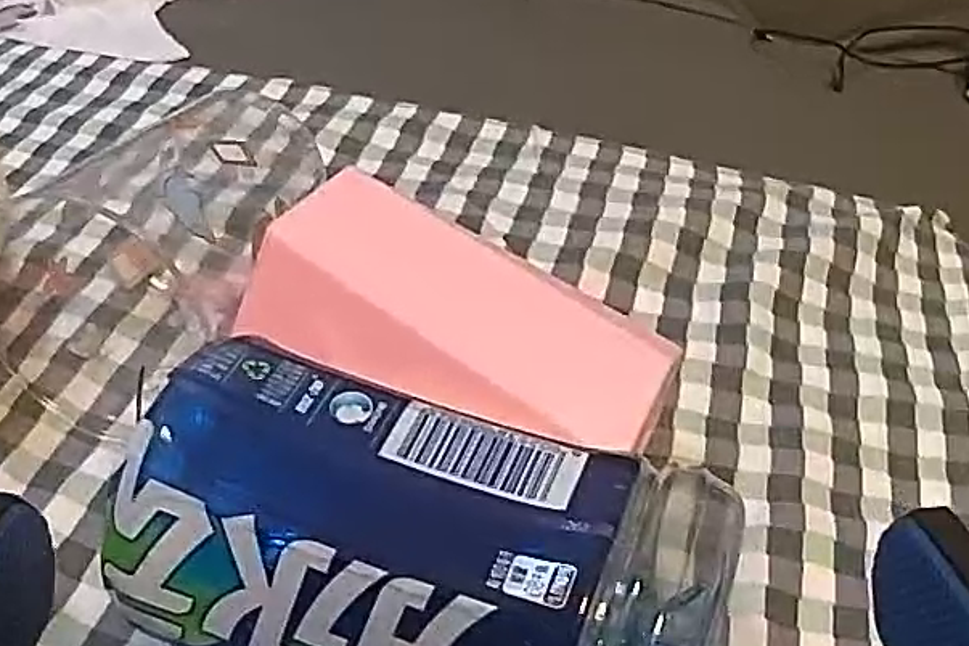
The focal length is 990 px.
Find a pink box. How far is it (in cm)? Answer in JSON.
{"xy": [365, 282], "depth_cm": 22.3}
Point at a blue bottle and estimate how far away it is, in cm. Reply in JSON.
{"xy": [463, 587], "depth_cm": 15.0}
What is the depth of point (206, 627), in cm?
16.6
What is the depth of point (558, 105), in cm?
84.4
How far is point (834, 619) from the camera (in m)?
0.216
